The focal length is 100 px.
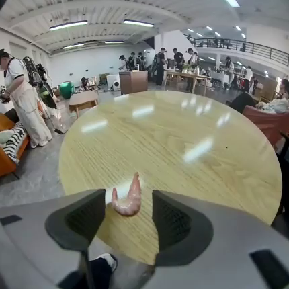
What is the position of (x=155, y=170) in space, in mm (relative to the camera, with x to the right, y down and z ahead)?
(17, 40, 151)

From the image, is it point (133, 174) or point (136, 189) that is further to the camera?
point (133, 174)

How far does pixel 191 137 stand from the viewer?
0.694ft

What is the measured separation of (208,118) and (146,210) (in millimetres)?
300

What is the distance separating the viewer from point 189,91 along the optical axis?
11.113ft

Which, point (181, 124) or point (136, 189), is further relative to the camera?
point (181, 124)

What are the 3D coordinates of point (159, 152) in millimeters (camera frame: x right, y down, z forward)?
(27, 15, 179)

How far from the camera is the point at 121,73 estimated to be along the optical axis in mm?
2348

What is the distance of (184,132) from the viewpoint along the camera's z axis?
22.4 centimetres

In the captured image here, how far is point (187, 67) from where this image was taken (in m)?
2.35

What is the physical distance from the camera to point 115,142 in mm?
197

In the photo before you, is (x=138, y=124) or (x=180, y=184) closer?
(x=180, y=184)

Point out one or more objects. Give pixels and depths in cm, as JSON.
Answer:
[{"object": "pink shrimp", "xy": [127, 198], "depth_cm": 12.6}]

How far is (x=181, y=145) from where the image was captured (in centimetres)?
19.3

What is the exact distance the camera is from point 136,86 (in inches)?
88.61

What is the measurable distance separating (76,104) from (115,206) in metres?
1.62

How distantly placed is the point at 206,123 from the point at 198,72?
9.602 ft

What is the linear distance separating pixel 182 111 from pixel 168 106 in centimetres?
5.4
